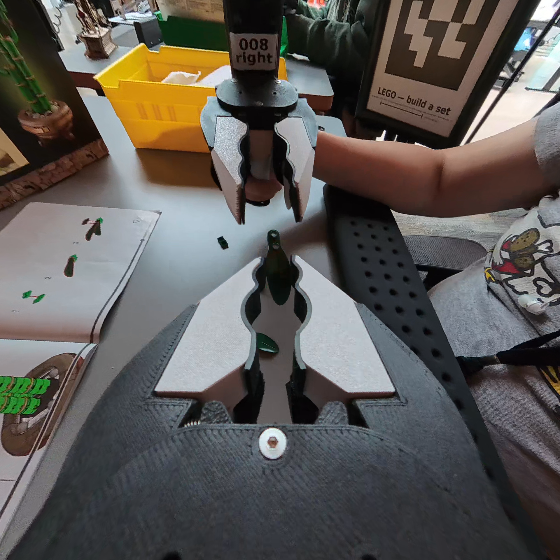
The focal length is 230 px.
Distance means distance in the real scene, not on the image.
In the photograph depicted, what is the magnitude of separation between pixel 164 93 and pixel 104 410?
450 millimetres

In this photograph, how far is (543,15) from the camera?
284.2 centimetres

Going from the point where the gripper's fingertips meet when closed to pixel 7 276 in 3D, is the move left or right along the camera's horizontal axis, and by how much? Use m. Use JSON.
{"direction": "left", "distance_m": 0.292}

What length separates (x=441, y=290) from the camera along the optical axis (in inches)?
13.04

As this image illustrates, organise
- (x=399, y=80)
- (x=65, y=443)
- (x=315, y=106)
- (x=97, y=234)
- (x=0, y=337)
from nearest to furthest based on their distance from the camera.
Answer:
(x=65, y=443) < (x=0, y=337) < (x=97, y=234) < (x=399, y=80) < (x=315, y=106)

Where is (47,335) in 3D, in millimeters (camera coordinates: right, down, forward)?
(-218, 52, 220)

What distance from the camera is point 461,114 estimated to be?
0.410m

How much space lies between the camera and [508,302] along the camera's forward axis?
24.5 centimetres

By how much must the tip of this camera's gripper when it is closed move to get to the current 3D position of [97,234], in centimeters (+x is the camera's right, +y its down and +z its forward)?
(-23.2, -4.4, 14.8)

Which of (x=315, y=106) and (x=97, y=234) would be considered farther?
(x=315, y=106)

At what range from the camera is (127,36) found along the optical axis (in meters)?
0.805

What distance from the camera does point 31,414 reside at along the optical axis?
0.182 meters

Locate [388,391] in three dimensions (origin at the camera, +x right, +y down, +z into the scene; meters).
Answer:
(0.029, 0.030, 0.064)

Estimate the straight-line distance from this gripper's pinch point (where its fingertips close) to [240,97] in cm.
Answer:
15.5

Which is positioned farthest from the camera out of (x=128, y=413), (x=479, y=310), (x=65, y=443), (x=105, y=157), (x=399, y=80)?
(x=399, y=80)

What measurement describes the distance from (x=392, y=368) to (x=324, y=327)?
25 millimetres

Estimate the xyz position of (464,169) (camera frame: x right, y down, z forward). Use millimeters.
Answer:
(227, -135, 289)

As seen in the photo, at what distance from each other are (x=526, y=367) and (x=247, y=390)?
273 millimetres

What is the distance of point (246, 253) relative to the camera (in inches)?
11.90

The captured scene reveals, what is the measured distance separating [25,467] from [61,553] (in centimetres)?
21.4

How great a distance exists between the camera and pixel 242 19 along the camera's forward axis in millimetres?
178

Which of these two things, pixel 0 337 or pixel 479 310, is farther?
pixel 479 310

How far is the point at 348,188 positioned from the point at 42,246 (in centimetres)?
39.5

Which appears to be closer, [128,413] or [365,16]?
[128,413]

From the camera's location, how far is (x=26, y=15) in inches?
10.72

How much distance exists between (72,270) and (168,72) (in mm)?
475

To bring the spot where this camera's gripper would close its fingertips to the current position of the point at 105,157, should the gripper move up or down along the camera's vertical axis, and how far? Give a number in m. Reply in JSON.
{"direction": "up", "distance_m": 0.196}
